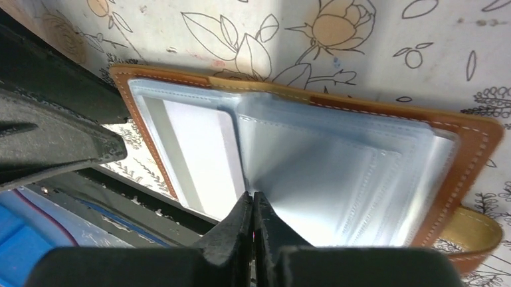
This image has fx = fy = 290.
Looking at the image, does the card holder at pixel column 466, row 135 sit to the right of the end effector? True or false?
true
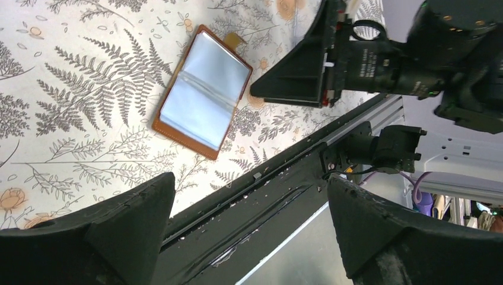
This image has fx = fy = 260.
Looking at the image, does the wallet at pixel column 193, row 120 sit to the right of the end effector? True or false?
false
